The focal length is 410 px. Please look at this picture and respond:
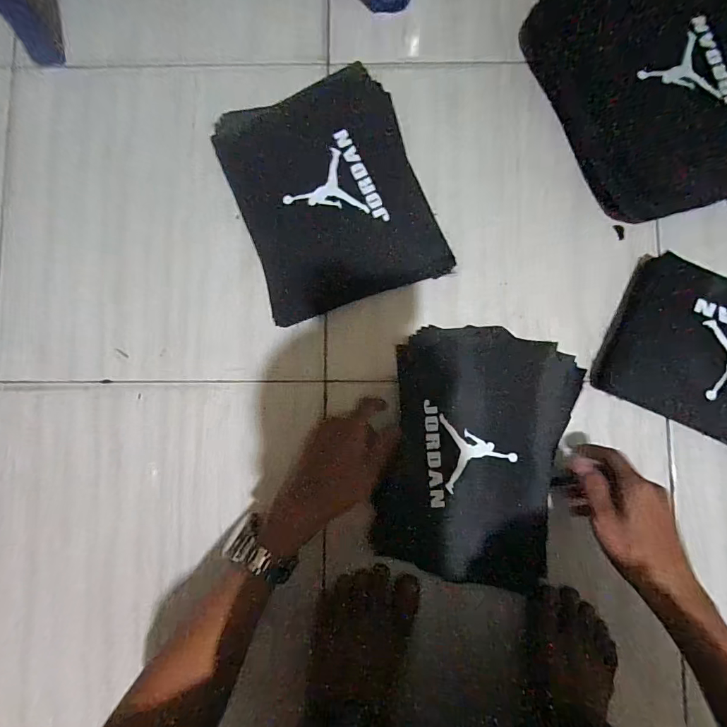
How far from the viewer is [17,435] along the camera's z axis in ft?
1.594

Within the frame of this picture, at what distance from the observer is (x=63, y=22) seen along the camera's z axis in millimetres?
512

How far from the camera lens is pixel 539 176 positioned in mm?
499

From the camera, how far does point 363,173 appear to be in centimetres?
46.9

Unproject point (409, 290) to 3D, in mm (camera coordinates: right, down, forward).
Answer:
(54, -87, 490)

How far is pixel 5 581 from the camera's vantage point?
47.4 cm

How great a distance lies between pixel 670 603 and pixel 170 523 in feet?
1.626

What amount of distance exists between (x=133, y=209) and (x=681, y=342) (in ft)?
2.166

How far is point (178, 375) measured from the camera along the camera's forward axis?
0.493 metres

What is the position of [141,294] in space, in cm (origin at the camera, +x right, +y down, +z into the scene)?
(-26.9, -8.3, 50.1)

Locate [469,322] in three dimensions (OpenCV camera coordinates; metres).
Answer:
(0.126, -0.049, 0.488)

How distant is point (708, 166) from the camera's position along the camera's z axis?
1.538 ft

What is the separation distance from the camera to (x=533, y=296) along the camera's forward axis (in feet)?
1.603

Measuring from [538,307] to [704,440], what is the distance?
0.768 ft

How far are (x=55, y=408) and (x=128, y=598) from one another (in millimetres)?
238

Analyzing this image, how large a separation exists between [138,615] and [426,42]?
0.765 metres

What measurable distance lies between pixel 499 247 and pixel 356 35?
32.2cm

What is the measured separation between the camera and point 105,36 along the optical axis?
51.3 centimetres
